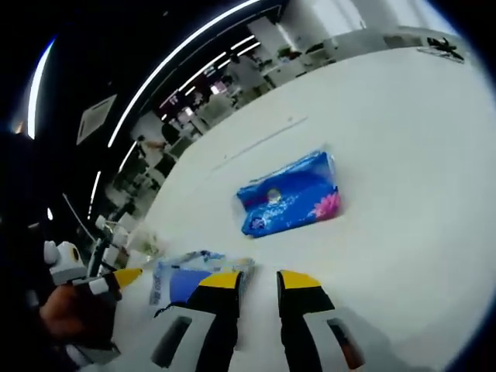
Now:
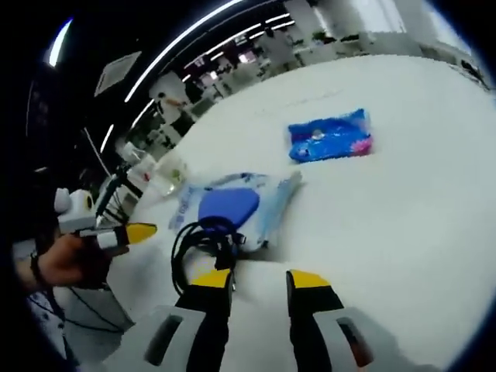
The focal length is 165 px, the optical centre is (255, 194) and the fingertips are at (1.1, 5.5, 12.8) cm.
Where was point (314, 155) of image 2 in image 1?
[270, 226]
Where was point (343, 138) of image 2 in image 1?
[305, 197]
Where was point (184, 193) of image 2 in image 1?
[155, 269]
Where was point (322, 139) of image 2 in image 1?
[278, 203]
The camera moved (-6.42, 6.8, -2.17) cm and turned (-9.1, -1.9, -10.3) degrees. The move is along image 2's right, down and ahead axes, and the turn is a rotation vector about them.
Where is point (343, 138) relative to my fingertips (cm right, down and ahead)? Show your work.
In image 1: (305, 197)
Lens distortion: too large to triangulate
Depth ≈ 20.9 cm
Right of the camera ≈ 13.1 cm
Down from the camera ≈ -8.3 cm
From the fingertips = (right, down, depth) - fingertips = (13.1, -8.3, 20.9) - (1.1, 5.5, 12.8) = (12.0, -13.8, 8.1) cm
If I closed now, would that point be between the fingertips? no
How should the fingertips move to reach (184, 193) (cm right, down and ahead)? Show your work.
In image 1: (155, 269)
Lens distortion: too large to triangulate
Depth ≈ 29.4 cm
Right of the camera ≈ -13.6 cm
Down from the camera ≈ -0.2 cm
From the fingertips = (right, down, depth) - fingertips = (-13.6, -0.2, 29.4) - (1.1, 5.5, 12.8) = (-14.7, -5.7, 16.6) cm
If I closed now, would that point be between the fingertips? no
